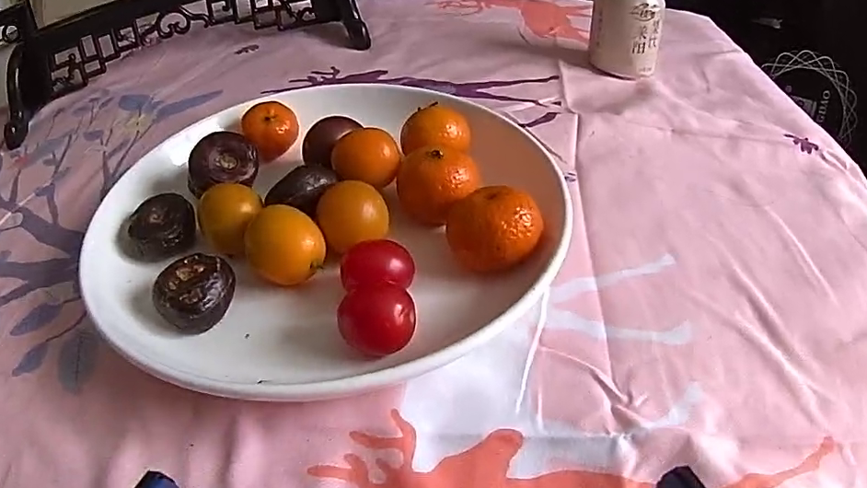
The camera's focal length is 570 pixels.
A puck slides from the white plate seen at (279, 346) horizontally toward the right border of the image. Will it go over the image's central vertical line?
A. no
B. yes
B. yes
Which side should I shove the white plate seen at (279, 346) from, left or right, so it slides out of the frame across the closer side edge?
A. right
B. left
A. right
